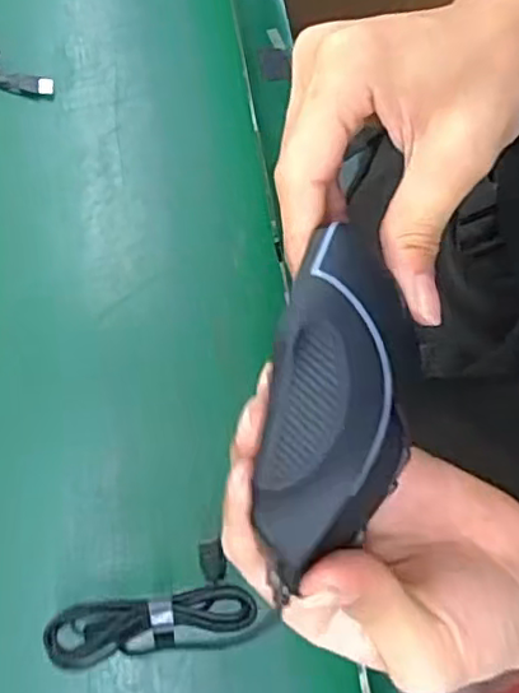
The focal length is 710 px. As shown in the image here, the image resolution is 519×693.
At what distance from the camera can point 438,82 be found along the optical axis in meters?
0.238

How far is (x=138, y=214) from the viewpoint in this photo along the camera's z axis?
0.579 meters

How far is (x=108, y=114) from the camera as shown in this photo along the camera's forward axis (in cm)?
58.7

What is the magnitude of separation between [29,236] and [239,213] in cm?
17.7

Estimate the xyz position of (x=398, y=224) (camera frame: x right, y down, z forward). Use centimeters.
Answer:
(4.8, -4.4, 25.6)

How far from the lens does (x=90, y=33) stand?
0.602 metres

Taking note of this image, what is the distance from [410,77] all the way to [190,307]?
1.235 feet

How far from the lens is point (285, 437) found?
236 millimetres

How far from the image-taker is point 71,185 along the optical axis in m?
0.569

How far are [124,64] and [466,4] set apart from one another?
0.421m

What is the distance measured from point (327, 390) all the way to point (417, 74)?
0.354ft

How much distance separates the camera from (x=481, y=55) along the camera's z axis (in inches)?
9.55

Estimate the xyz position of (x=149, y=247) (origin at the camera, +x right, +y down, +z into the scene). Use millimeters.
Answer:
(-91, -82, 582)

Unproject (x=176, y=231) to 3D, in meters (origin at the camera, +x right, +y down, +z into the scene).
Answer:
(-0.069, -0.096, 0.585)

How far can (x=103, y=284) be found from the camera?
0.580 m

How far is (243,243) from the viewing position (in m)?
0.594

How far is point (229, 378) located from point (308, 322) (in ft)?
1.207

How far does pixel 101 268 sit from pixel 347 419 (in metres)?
0.384
